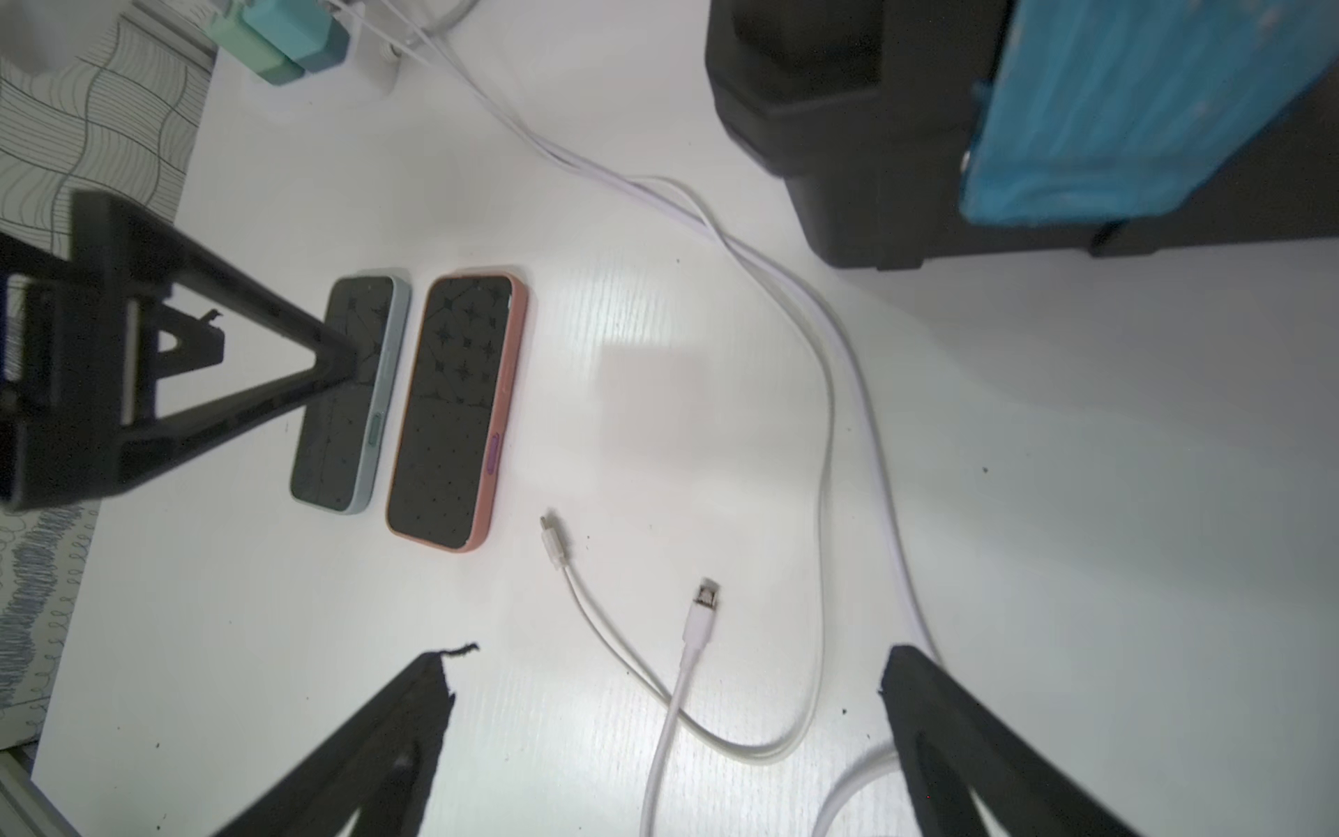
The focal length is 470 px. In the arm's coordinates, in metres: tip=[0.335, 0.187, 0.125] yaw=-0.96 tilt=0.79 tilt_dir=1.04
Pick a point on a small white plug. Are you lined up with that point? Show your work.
Small white plug: at (555, 539)
Going straight down, the gripper lands at: (769, 607)
Offset right in the picture: about -0.106 m
Offset up in the picture: about 0.026 m
Picture right, in the arm's axes = (cos(yaw), sin(yaw)) = (cos(-0.96), sin(-0.96)) = (0.574, -0.819)
Picture up, in the arm's axes = (-sin(yaw), cos(yaw)) = (0.819, 0.574)
Move = offset right * picture right + offset up * picture up = -0.106 * (0.574, -0.819) + 0.026 * (0.819, 0.574) = (-0.040, 0.102) m
Target = tip + move = (0.335, 0.187) + (-0.040, 0.102) = (0.295, 0.289) m
Length of the move = sqrt((-0.040)^2 + 0.102^2) = 0.110 m
Lined up (within 0.02 m)? 0.110 >= 0.02, so no
